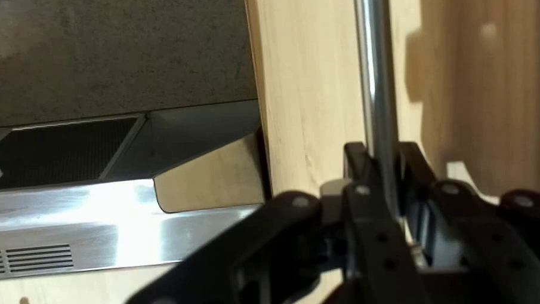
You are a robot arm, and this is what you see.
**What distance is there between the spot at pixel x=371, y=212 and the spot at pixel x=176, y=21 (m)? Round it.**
0.72

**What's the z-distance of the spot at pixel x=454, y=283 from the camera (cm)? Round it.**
9

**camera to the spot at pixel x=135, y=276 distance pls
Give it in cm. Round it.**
55

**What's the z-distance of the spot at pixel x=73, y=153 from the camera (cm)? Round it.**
71

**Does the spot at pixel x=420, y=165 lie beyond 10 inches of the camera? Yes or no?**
No

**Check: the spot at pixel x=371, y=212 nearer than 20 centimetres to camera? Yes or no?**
Yes

